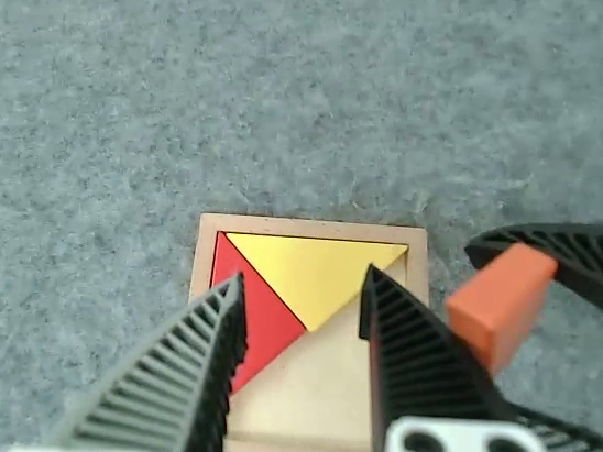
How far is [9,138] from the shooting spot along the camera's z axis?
0.289m

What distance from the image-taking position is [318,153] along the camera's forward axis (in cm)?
29.0

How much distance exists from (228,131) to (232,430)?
0.164 metres

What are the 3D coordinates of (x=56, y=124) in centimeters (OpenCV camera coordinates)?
(-14.4, -6.0, 29.3)

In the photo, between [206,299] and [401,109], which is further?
[401,109]

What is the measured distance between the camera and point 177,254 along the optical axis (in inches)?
10.44

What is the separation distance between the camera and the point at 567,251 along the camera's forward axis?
117 mm

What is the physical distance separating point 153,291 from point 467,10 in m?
0.268

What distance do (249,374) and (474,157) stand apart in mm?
176

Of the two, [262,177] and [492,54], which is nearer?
[262,177]

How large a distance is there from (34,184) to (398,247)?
0.205 m

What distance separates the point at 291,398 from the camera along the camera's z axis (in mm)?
239

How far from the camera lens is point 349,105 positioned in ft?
0.993

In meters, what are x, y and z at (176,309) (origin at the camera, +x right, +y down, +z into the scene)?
(-0.064, 0.043, 0.255)

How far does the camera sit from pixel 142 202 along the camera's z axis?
27.6 centimetres

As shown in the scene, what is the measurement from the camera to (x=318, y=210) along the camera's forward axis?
0.276 metres

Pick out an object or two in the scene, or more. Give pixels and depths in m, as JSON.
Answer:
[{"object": "yellow triangle", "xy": [310, 264], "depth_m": 0.256}, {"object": "wooden tray", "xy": [278, 222], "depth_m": 0.268}, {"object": "red triangle", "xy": [267, 326], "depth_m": 0.242}]

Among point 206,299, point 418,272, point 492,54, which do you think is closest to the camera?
point 206,299
